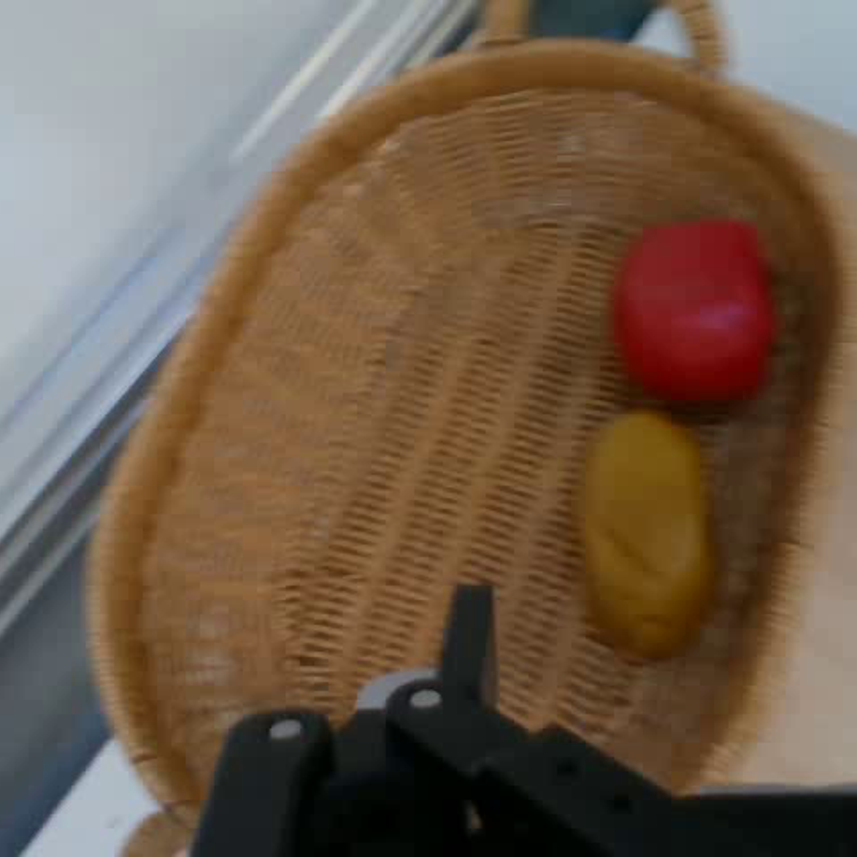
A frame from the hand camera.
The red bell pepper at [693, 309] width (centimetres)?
6.3 cm
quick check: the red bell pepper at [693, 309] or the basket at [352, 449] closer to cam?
The red bell pepper is closer to the camera.
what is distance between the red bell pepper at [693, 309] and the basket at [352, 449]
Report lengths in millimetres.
It comes to 172 mm.
